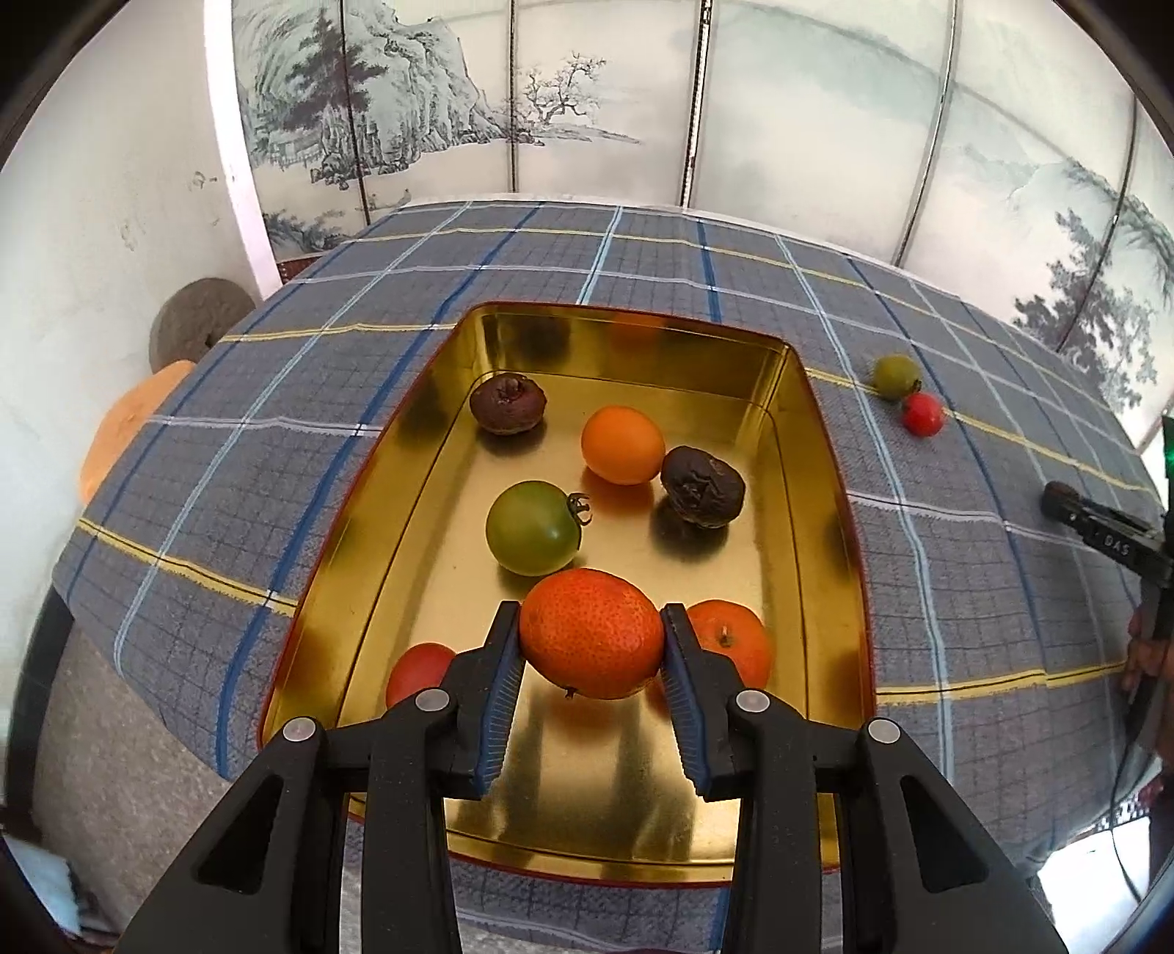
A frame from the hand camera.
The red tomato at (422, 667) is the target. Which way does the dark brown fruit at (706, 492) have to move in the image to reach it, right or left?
left
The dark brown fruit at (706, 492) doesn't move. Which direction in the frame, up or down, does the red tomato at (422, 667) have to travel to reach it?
up
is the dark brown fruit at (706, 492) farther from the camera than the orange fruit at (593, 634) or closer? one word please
farther
